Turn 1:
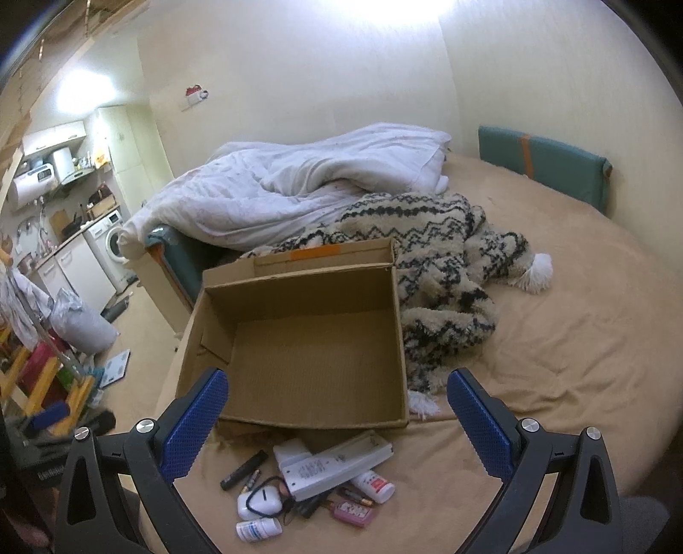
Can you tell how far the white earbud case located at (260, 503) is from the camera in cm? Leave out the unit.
21.6
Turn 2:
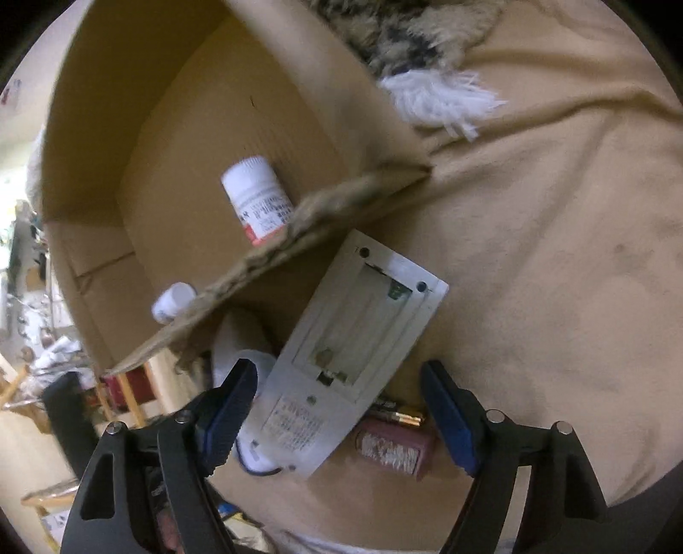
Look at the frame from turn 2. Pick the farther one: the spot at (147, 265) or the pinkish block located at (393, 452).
spot at (147, 265)
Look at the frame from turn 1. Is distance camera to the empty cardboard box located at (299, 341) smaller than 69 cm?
Yes
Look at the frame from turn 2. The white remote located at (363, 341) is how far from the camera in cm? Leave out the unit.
9.2
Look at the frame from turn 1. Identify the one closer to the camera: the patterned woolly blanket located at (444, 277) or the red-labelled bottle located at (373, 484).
red-labelled bottle
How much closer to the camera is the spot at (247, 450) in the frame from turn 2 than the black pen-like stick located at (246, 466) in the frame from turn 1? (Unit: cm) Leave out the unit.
12.0
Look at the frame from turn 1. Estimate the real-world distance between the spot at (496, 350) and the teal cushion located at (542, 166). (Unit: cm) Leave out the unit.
109.6
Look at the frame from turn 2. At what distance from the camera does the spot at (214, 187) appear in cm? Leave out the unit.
14.6
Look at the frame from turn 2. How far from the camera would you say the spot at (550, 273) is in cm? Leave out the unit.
7.4
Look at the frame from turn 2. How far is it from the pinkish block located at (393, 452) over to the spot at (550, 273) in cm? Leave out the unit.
10.1
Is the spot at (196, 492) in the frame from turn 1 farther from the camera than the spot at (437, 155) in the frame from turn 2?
Yes
